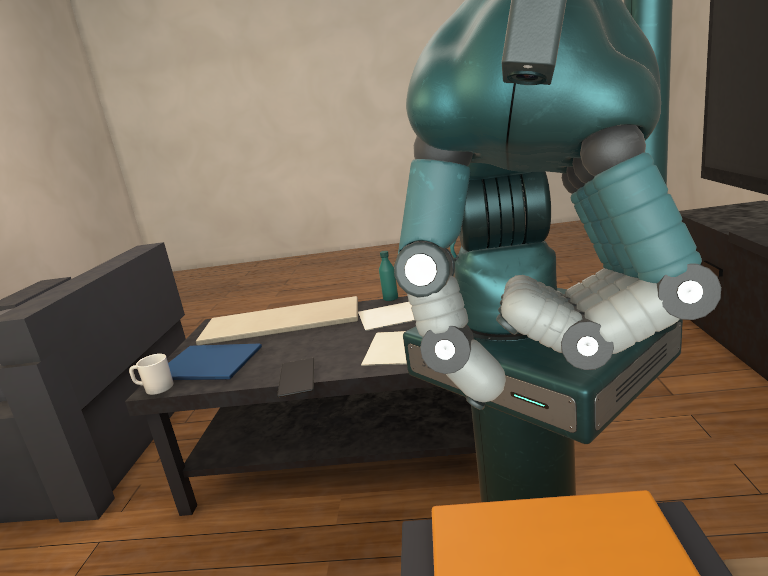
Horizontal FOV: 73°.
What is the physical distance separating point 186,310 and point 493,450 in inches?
128.63

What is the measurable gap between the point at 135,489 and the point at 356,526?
2.838ft

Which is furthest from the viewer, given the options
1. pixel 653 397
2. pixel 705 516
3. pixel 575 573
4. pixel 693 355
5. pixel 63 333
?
pixel 693 355

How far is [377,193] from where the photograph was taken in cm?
453.5

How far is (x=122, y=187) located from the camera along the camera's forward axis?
15.033ft

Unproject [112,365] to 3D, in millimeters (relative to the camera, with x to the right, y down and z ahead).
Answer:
(-990, 282, 1895)

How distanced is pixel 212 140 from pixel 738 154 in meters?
3.804

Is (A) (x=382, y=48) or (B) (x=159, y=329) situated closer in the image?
(B) (x=159, y=329)

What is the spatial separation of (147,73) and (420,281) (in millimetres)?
4886

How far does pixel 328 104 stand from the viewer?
4313mm

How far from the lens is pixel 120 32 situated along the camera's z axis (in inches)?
166.05

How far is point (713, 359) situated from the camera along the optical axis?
6.936 feet

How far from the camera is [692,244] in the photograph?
6.29 inches

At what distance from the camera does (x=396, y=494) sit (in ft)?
5.380

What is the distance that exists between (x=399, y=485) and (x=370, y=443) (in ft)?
0.565

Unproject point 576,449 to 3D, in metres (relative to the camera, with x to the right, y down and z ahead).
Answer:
(0.636, 0.534, 1.718)

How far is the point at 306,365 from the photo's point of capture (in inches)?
61.27

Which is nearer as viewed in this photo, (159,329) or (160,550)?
(160,550)

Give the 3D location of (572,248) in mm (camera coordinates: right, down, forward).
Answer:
(1371, -287, 3784)

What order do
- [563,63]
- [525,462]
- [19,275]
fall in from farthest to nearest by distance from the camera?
[19,275] > [525,462] > [563,63]

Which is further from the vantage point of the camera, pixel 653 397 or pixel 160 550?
pixel 653 397

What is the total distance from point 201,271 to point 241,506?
11.066 feet

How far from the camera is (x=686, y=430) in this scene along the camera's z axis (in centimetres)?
172.9
